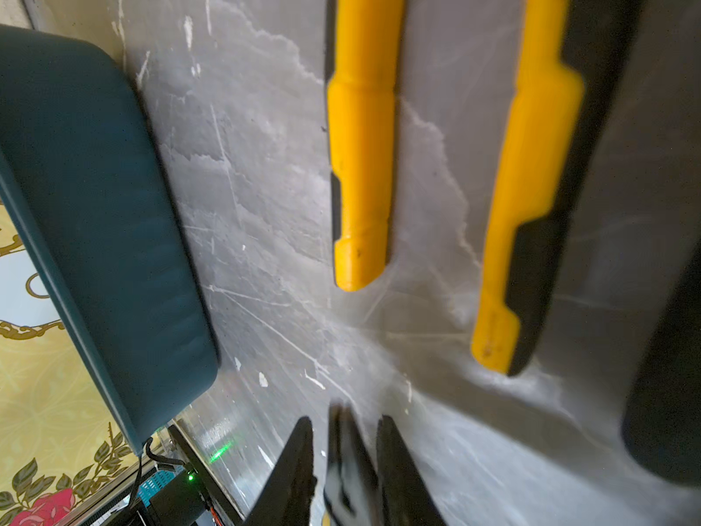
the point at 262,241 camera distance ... 13.1 cm
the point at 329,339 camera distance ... 12.4 cm
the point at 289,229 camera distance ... 11.6 cm
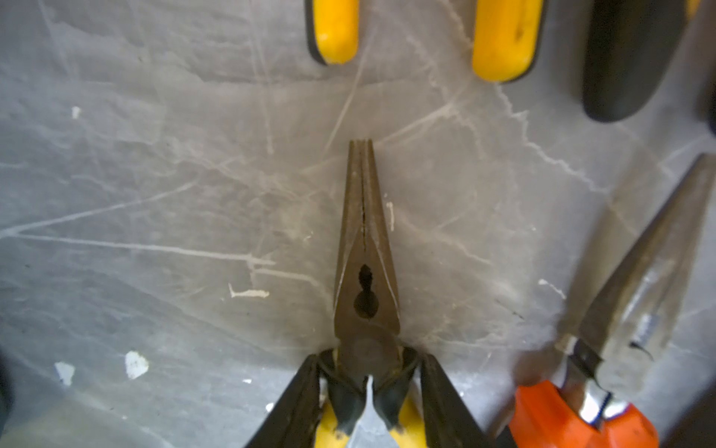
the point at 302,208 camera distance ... 7.9 cm
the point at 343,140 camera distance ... 7.4 cm
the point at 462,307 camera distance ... 8.9 cm
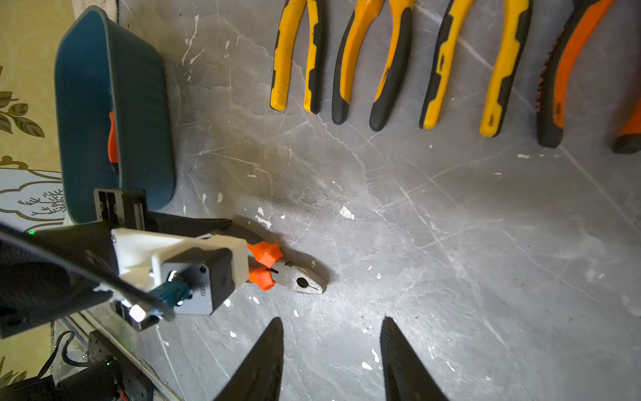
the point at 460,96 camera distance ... 16.5 cm
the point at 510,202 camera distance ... 15.4 cm
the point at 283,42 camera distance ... 21.3 cm
